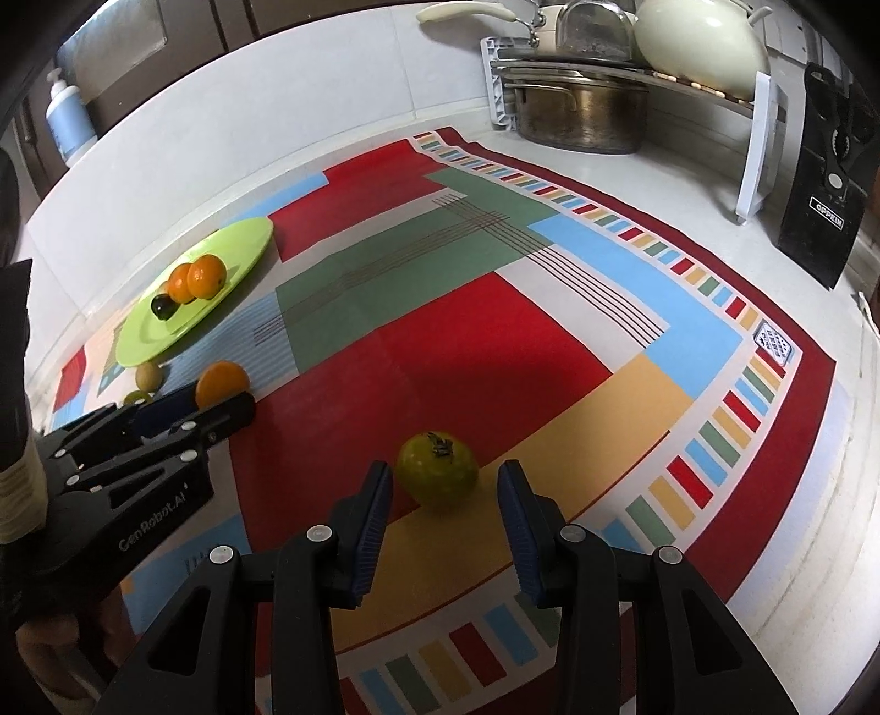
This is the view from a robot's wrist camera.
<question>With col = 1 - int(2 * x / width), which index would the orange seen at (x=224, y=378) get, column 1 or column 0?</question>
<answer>Column 1</answer>
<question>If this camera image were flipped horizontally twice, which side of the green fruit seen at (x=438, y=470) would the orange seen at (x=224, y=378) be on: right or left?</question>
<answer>Left</answer>
